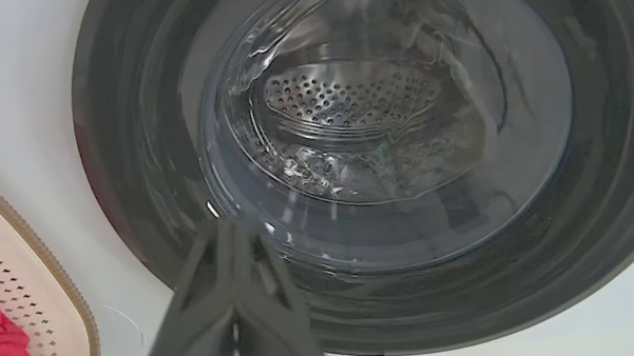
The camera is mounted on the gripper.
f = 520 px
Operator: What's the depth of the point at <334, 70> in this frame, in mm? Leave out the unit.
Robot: 450
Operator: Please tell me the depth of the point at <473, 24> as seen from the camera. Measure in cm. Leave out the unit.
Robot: 40.2
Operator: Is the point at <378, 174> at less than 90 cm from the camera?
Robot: Yes
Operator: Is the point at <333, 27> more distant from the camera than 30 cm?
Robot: Yes
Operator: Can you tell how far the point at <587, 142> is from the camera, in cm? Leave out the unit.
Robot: 42.7
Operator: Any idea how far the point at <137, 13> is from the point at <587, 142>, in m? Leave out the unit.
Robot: 0.357
